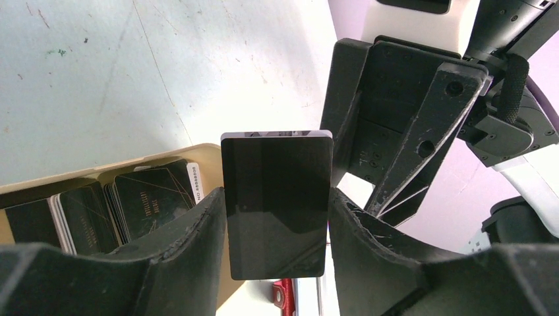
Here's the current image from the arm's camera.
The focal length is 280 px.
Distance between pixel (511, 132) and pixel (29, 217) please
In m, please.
0.306 m.
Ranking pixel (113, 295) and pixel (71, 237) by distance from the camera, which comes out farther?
Pixel (71, 237).
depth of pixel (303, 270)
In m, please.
0.159 m.
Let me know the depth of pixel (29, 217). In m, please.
0.104 m.
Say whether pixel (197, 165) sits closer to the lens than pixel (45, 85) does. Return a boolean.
False
